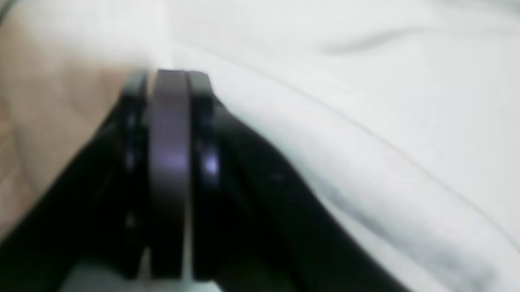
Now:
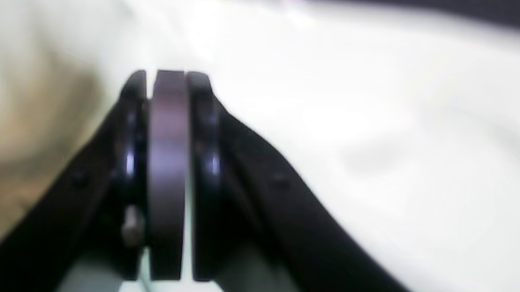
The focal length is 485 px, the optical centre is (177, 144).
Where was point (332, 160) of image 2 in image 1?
[288, 29]
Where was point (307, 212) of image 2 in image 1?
on the gripper
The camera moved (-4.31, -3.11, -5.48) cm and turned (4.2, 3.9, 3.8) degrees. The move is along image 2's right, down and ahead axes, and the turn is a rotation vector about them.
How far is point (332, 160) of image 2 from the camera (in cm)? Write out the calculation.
Same point in image 1: (288, 29)
Lens distortion: small
With the camera's turn undone = (288, 29) rotated by (-4.2, -3.9, -3.8) degrees = (246, 61)
Shift in y = 61 − 160 = -99 px
Pixels from centre = 61 − 144 = -83 px
Depth = (focal length × move down − pixels from centre × move ahead) / shift = (485 × (-3.11) − (-83) × (-5.48)) / (-99) = (-1508.35 − 454.84) / (-99) = -1963.19 / (-99) = 19.8 cm
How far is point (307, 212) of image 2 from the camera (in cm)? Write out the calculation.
Same point in image 1: it moves with the camera, so can't triangulate
Depth ≈ 7.7 cm
